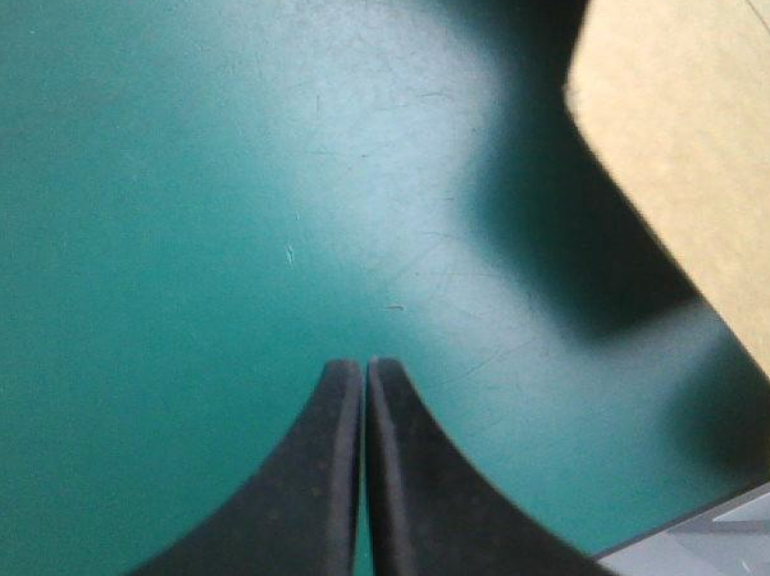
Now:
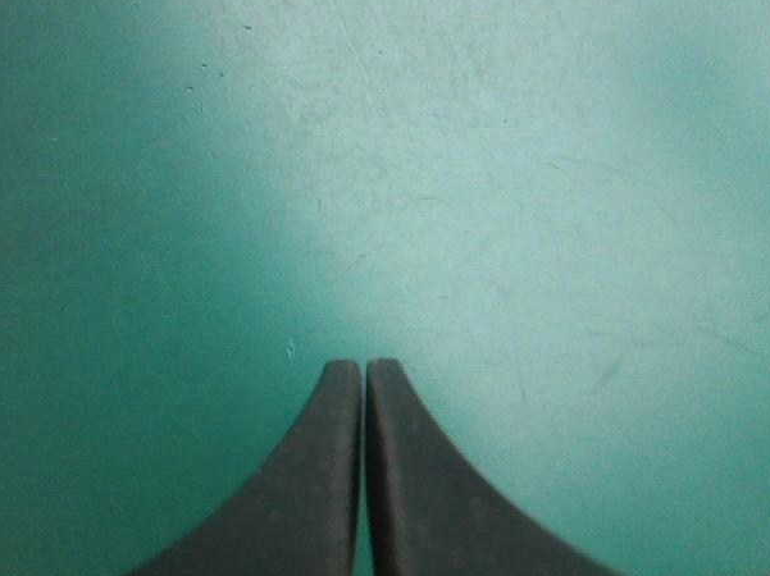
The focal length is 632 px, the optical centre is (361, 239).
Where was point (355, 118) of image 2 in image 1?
[355, 6]
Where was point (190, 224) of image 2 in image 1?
[181, 123]
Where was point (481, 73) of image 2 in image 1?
out of view
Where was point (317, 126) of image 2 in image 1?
[314, 15]
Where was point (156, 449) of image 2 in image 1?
[156, 353]
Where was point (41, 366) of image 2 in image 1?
[34, 271]
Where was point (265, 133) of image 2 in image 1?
[258, 24]
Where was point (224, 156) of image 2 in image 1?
[215, 49]
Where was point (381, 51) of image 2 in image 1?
out of view
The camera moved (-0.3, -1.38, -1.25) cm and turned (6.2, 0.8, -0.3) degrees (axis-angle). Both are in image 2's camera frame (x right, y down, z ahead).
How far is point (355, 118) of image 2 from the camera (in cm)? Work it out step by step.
In image 1: (355, 6)
Lens distortion: small
Corrected for the turn = (355, 6) rotated by (-6.2, -0.8, 0.3) degrees = (348, 81)
Disparity in y = 81 − 118 = -37 px
Pixels from centre = 81 − 239 = -158 px
Depth = (focal length × move down − pixels from centre × move ahead) / disparity = (632 × (-1.38) − (-158) × (-1.25)) / (-37) = (-872.16 − 197.5) / (-37) = -1069.66 / (-37) = 28.9 cm
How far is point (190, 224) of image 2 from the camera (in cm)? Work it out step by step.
In image 1: (181, 123)
Lens distortion: small
Corrected for the turn = (181, 123) rotated by (-6.2, -0.8, 0.3) degrees = (174, 191)
Disparity in y = 191 − 224 = -33 px
Pixels from centre = 191 − 239 = -48 px
Depth = (focal length × move down − pixels from centre × move ahead) / disparity = (632 × (-1.38) − (-48) × (-1.25)) / (-33) = (-872.16 − 60) / (-33) = -932.16 / (-33) = 28.2 cm
